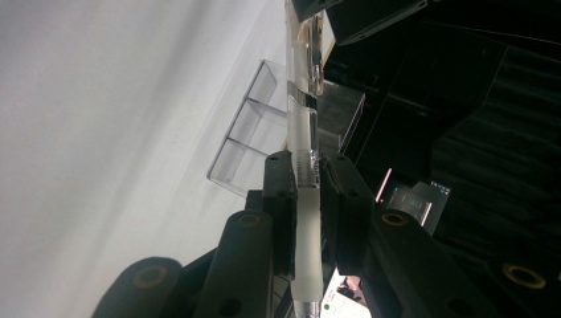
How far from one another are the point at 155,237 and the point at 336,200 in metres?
0.197

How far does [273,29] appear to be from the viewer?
0.266m

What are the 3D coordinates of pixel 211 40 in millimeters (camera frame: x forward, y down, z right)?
(193, -79, -46)

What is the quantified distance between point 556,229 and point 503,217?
0.445m

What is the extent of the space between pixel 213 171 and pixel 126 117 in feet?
0.382

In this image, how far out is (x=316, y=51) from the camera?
3.55 inches

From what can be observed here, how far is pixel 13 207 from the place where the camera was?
0.400 ft

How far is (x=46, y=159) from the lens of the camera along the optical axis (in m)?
0.126

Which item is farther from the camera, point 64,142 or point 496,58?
point 496,58

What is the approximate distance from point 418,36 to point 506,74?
1.481 meters

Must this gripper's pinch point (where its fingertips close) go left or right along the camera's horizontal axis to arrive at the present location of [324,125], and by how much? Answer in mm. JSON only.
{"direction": "right", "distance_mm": 29}

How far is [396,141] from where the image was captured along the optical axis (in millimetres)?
2120

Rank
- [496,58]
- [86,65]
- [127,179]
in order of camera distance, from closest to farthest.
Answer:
[86,65] → [127,179] → [496,58]

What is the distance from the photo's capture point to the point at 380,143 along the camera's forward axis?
2139 millimetres

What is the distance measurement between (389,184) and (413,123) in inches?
18.94

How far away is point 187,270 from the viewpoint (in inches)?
2.36

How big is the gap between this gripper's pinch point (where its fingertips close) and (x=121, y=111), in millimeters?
105

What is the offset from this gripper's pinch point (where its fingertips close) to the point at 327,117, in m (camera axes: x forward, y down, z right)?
(0.133, -0.042, 0.032)

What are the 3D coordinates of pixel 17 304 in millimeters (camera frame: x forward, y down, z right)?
(143, 72, -130)

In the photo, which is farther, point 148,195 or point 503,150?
point 503,150

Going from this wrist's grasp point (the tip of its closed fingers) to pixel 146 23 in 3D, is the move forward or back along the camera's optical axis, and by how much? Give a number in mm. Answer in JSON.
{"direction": "forward", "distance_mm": 31}

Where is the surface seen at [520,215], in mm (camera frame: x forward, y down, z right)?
(2750, 548, 2320)

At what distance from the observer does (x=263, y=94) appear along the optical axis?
0.867 feet

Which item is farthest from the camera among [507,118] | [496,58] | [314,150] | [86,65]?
[507,118]

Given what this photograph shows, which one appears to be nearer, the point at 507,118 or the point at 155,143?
the point at 155,143

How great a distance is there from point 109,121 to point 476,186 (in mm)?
3337

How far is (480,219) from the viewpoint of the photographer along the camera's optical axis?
9.310 ft
